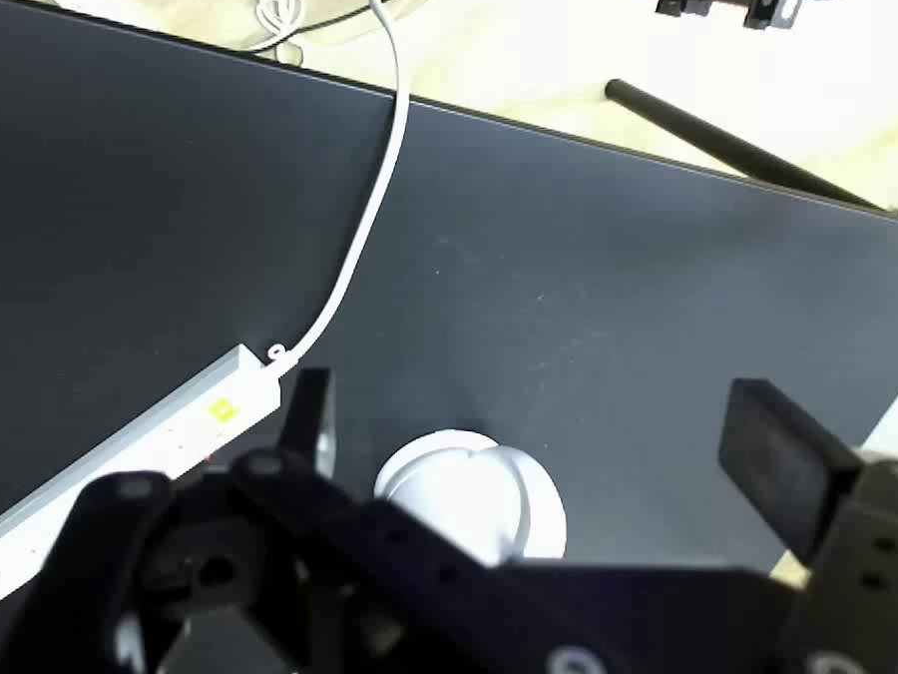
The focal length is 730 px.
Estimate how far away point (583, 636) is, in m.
0.07
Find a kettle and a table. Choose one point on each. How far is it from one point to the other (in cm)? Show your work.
Kettle: pixel (457, 500), depth ≈ 63.2 cm
Table: pixel (603, 284), depth ≈ 63.9 cm
Gap across the image ≈ 22.7 cm
Depth gap = 63.9 − 63.2 = 0.7 cm
Distance = √(gap across the image² + depth gap²) = √(22.7² + 0.7²) = 22.7 cm
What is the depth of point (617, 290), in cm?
64.4
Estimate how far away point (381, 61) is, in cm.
145.3
